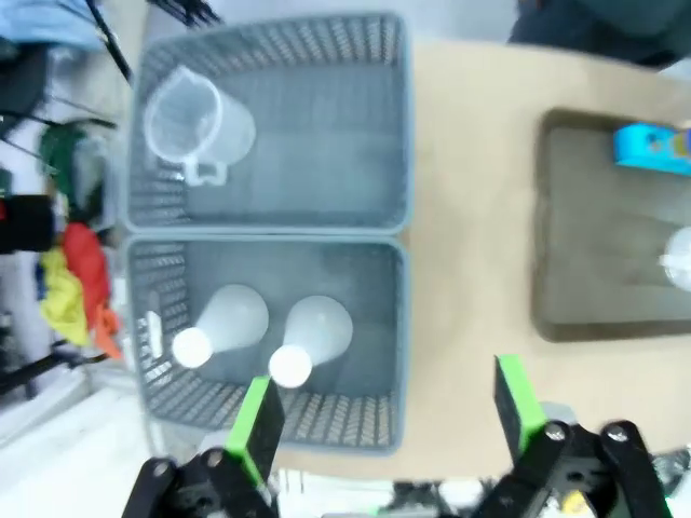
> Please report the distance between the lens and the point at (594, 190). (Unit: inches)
16.7 in.
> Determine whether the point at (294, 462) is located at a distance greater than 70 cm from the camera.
Nope.
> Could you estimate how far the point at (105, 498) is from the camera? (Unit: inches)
46.4 in.
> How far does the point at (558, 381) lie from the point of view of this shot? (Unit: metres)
0.463 m.
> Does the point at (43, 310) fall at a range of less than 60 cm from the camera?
Nope.
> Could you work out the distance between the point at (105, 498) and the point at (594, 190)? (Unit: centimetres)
183.6 cm.
